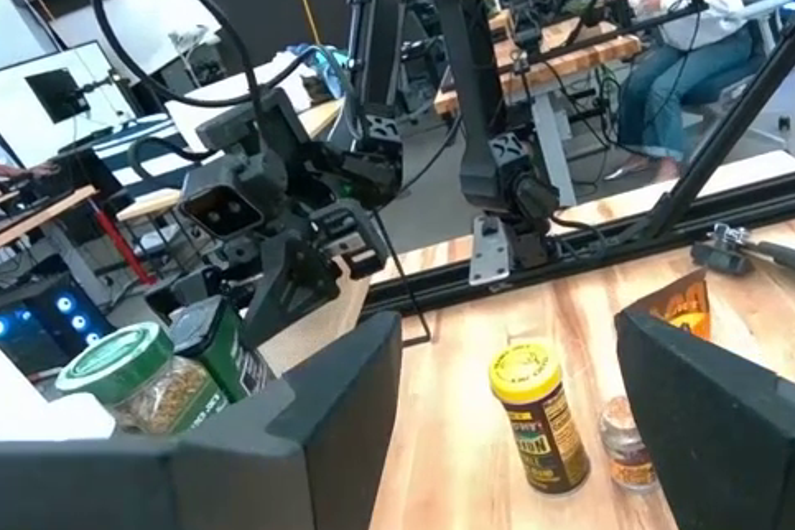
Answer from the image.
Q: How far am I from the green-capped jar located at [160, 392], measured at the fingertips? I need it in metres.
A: 0.195 m
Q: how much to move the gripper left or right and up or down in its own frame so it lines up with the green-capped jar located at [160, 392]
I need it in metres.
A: left 0.146 m, down 0.084 m
